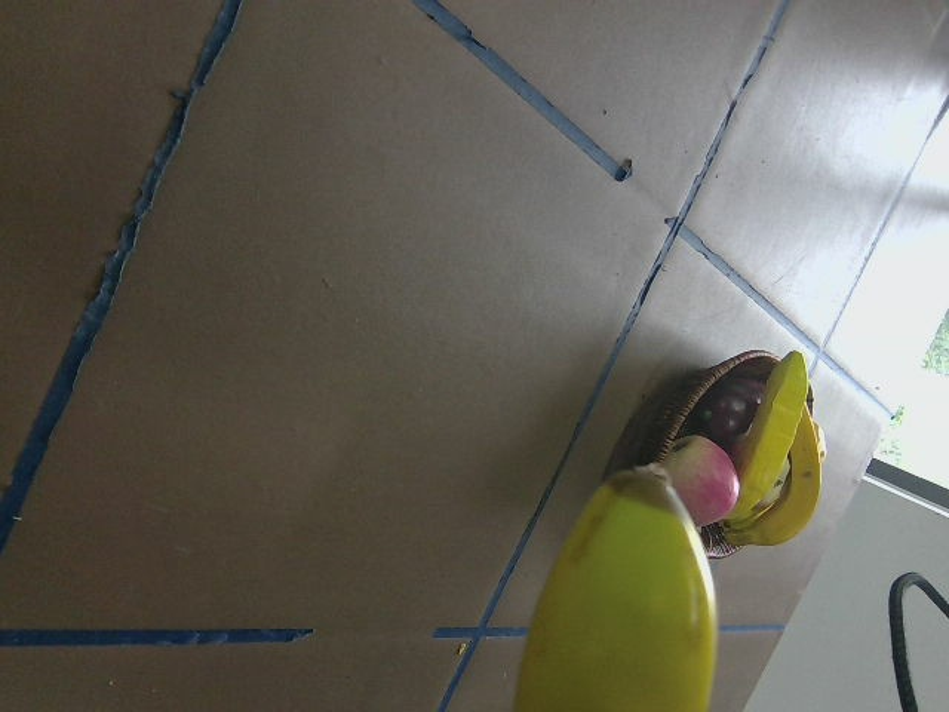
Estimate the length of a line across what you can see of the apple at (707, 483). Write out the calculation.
True span ≈ 7.9 cm
Endpoints: (682, 438), (726, 516)
Apparent span = √((726 - 682)² + (516 - 438)²) = 90 px
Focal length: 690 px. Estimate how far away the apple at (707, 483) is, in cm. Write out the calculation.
Distance from the camera = focal length · true span / apparent span = 690 · 7.9 / 90 = 60.6 cm
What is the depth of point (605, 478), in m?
0.652
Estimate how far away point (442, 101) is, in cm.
40.6
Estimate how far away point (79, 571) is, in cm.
36.2
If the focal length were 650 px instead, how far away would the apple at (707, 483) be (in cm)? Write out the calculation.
Distance from the camera = focal length · true span / apparent span = 650 · 7.9 / 90 = 57.1 cm
